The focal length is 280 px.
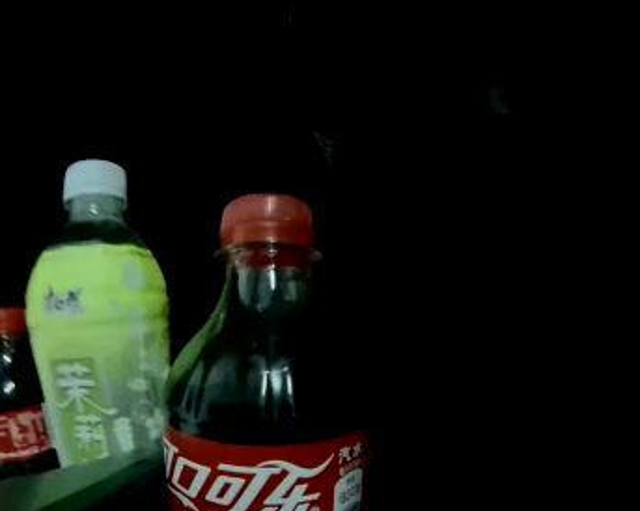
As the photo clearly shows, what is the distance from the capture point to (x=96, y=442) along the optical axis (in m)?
0.07

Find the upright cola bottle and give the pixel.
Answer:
(260,476)

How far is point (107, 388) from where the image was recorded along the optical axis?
7.4cm

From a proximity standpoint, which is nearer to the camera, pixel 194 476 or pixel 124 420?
pixel 194 476

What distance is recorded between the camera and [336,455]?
5.5 centimetres

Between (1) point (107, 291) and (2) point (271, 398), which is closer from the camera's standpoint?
(2) point (271, 398)

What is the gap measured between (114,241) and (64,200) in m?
0.04

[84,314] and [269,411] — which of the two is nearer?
[269,411]

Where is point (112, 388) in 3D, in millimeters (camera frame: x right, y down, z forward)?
(-74, 46, 76)

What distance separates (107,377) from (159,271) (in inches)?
1.95

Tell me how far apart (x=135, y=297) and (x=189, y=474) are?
2.71 inches

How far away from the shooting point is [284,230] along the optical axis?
73 millimetres

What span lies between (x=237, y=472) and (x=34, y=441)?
166 millimetres

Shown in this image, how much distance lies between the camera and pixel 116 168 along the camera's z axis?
110 millimetres

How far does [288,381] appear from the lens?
2.26 inches

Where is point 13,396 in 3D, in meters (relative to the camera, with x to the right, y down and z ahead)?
(-0.181, 0.076, 0.093)

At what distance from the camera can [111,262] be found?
88 millimetres

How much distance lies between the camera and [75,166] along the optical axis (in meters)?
0.10
